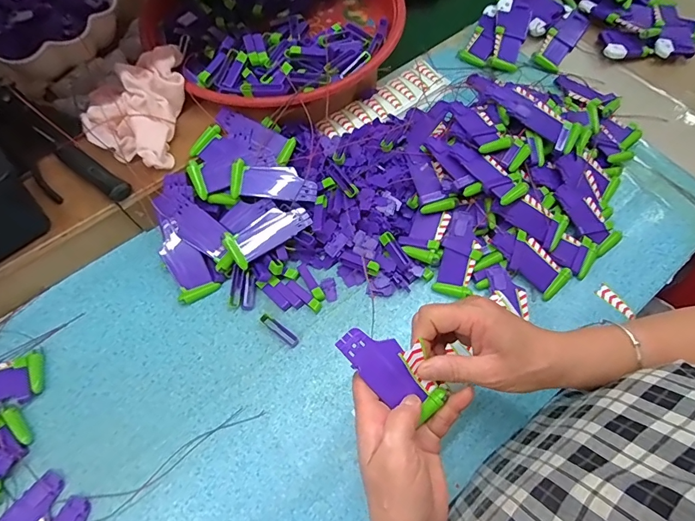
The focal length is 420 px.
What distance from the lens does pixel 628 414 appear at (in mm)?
254

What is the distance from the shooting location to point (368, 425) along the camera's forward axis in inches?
11.63

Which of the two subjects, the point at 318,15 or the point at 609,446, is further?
the point at 318,15

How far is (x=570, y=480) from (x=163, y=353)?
1.240ft

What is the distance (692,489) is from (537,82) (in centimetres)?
53.4

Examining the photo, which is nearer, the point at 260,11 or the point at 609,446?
the point at 609,446

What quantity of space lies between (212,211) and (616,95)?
553 mm

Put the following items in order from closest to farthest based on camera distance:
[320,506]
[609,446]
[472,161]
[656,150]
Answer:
1. [609,446]
2. [320,506]
3. [472,161]
4. [656,150]

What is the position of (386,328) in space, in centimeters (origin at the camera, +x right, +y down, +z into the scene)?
(4.2, 7.2, 43.9)

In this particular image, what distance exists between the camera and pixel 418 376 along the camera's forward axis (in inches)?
12.27

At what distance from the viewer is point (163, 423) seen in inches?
16.16

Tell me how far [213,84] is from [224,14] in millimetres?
122

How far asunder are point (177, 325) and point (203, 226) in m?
0.11

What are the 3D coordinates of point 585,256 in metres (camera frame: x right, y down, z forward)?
(0.267, -0.004, 0.450)

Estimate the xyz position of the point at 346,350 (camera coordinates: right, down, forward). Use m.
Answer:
(0.000, 0.069, 0.319)

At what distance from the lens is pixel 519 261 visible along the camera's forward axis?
441mm

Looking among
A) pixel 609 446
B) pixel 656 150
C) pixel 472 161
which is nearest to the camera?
pixel 609 446

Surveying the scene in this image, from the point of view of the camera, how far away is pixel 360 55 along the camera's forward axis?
483 millimetres

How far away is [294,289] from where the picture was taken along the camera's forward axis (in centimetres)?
45.1

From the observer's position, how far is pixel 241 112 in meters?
0.48

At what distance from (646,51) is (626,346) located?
0.50 m

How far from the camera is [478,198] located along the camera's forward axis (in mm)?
452
